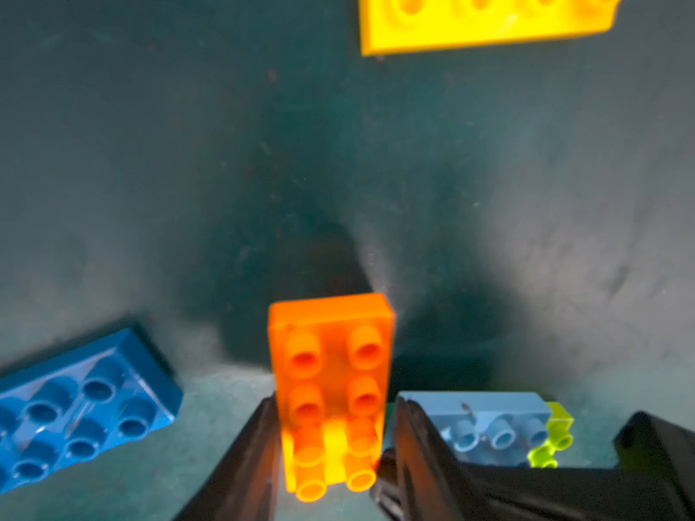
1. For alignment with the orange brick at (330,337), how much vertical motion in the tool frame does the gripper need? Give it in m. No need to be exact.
up by 0.03
